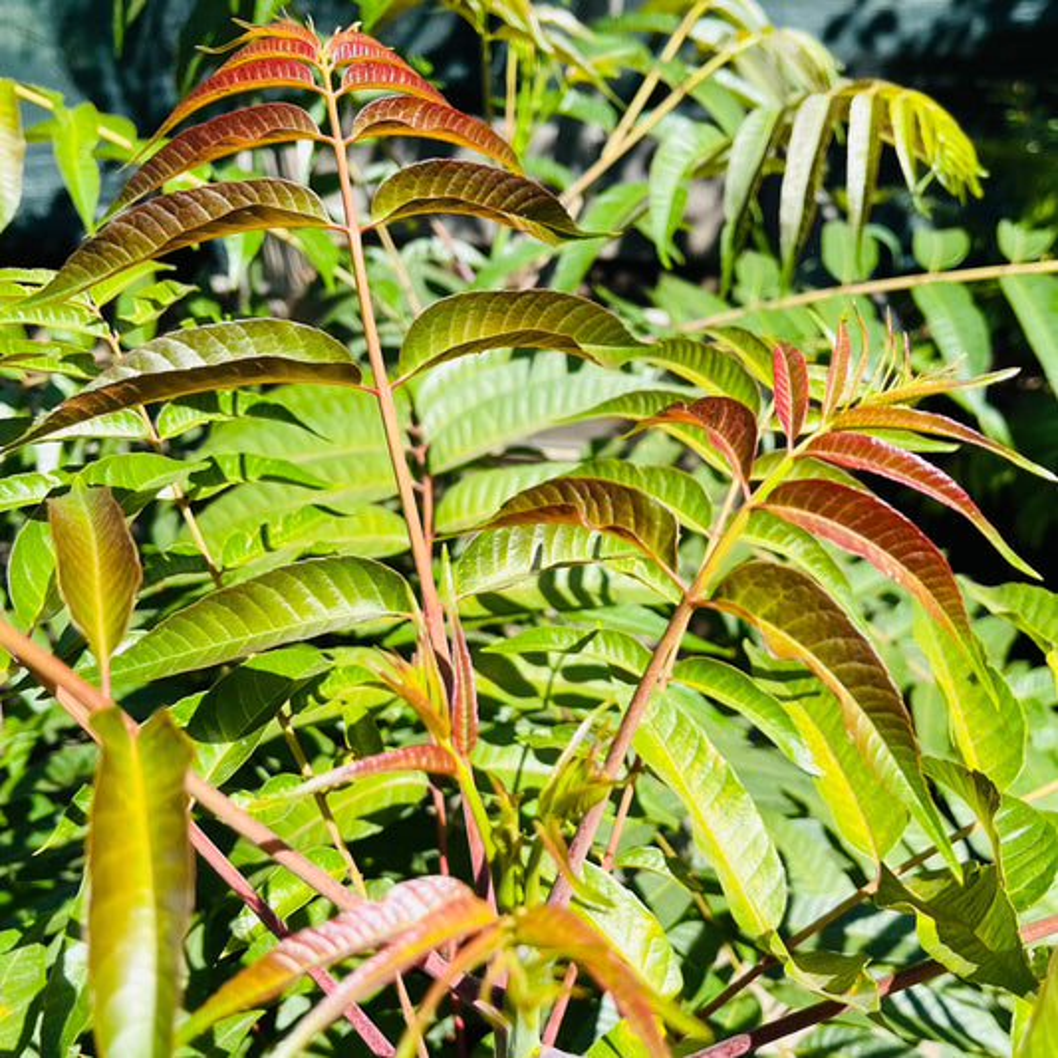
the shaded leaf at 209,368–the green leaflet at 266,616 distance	3.0 inches.
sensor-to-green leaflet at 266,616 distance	16.7 inches.
